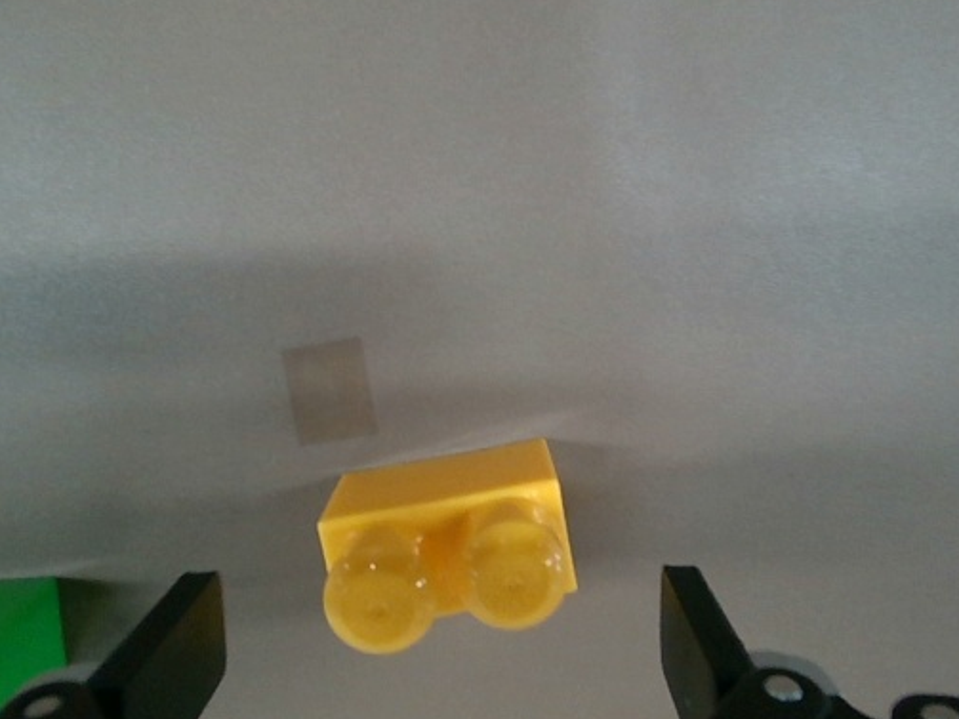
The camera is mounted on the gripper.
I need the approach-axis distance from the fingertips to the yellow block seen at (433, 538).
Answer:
29 mm
